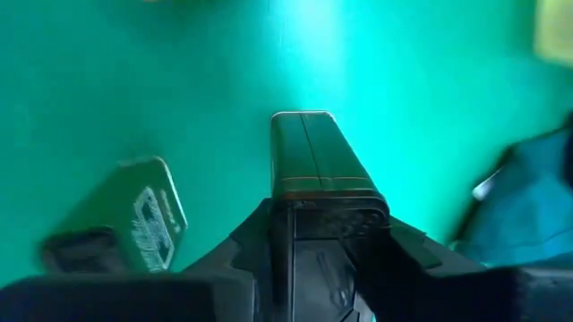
Query: You're looking through the wrist camera. How would you move to aim straight at the dark box near (309, 156)? Reply in plain English.
Result: Move 0.003 m to the left and 0.022 m up.
Query: If I'm looking through this camera, how far away is the dark box near (309, 156)? Reply in plain English.
Result: The dark box near (309, 156) sits about 0.102 m away.
